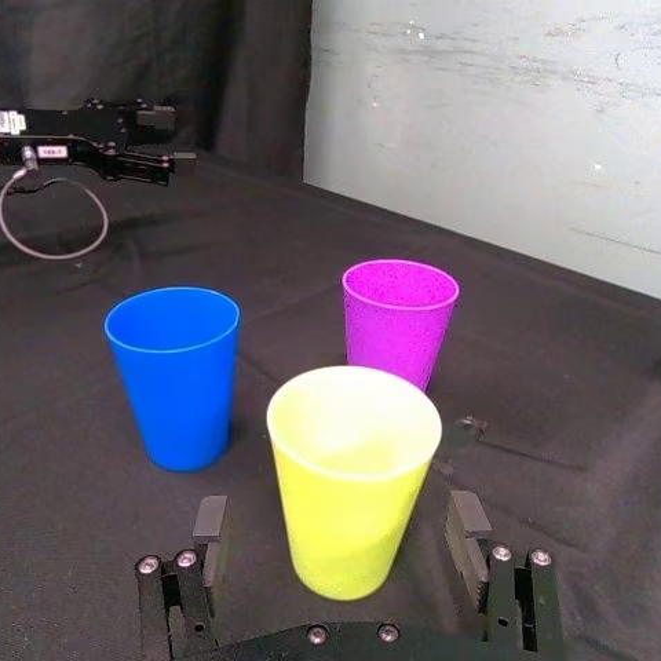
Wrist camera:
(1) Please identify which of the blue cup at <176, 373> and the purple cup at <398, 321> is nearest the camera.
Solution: The blue cup.
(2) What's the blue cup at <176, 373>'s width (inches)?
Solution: 2.1 inches.
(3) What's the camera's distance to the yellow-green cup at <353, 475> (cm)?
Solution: 17.3 centimetres.
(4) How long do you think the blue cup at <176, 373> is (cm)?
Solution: 9.5 centimetres.
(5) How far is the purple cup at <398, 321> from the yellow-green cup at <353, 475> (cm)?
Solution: 12.1 centimetres.
